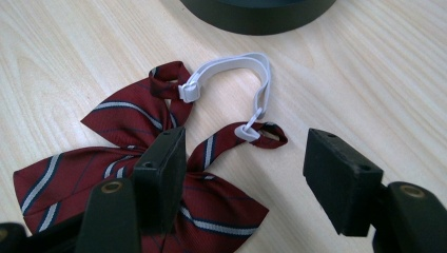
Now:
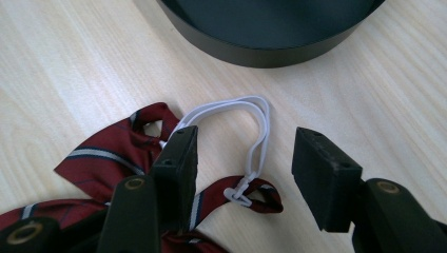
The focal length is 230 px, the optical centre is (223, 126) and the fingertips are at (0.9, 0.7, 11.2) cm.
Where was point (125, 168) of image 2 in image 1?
[145, 117]
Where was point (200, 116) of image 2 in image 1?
[210, 68]
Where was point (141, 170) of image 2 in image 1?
[158, 121]
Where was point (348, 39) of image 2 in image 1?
[329, 11]
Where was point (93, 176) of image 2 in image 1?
[116, 124]
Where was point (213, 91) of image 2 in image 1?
[219, 54]
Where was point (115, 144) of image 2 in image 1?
[135, 98]
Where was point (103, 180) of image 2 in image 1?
[126, 127]
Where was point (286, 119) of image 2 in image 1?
[283, 74]
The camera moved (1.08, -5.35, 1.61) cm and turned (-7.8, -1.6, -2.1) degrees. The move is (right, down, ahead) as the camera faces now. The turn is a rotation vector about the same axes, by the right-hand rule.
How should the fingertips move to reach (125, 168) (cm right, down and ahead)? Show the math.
Same point in image 1: (145, 117)
Lens distortion: small
Without the rotation = (145, 117) rotated by (7.8, 1.6, 2.1) degrees = (152, 83)
Shift in y = 83 - 168 = -85 px
Pixels from centre = 83 - 126 = -43 px
Depth = (focal length × move down - pixels from centre × move ahead) / shift = (230 × (-5.35) - (-43) × 1.61) / (-85) = (-1230.5 - (-69.23)) / (-85) = -1161.27 / (-85) = 13.7 cm
Right of the camera = (x - centre x) × depth / focal length = (125 - 223) × 13.7 / 230 = -5.8 cm
Down from the camera = (y - centre y) × depth / focal length = (168 - 126) × 13.7 / 230 = 2.5 cm
From the fingertips = (right, down, depth) - fingertips = (-5.8, 2.5, 13.7) - (0.9, 0.7, 11.2) = (-6.7, 1.8, 2.5) cm
Between the fingers? no
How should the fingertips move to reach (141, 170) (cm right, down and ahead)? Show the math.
Same point in image 1: (158, 121)
Lens distortion: small
Without the rotation = (158, 121) rotated by (7.8, 1.6, 2.1) degrees = (165, 87)
Shift in y = 87 - 170 = -83 px
Pixels from centre = 87 - 126 = -39 px
Depth = (focal length × move down - pixels from centre × move ahead) / shift = (230 × (-5.35) - (-39) × 1.61) / (-83) = (-1230.5 - (-62.79)) / (-83) = -1167.71 / (-83) = 14.1 cm
Right of the camera = (x - centre x) × depth / focal length = (141 - 223) × 14.1 / 230 = -5.0 cm
Down from the camera = (y - centre y) × depth / focal length = (170 - 126) × 14.1 / 230 = 2.7 cm
From the fingertips = (right, down, depth) - fingertips = (-5.0, 2.7, 14.1) - (0.9, 0.7, 11.2) = (-5.9, 2.0, 2.9) cm
Between the fingers? no
